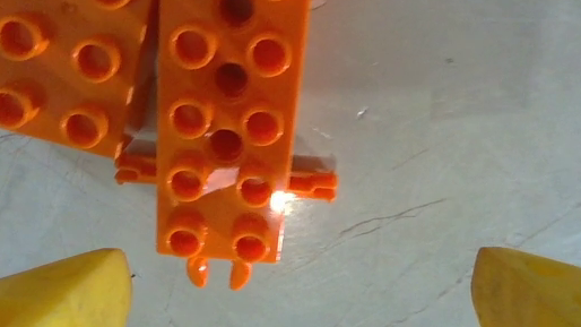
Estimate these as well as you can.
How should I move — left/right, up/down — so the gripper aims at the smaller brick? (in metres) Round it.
0.05 metres to the left, 0.05 metres up
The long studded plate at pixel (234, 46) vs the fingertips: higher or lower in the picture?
higher
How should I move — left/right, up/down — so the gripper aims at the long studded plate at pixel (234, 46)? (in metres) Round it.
0.01 metres to the left, 0.04 metres up
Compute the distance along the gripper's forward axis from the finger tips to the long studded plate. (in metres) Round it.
roughly 0.02 metres
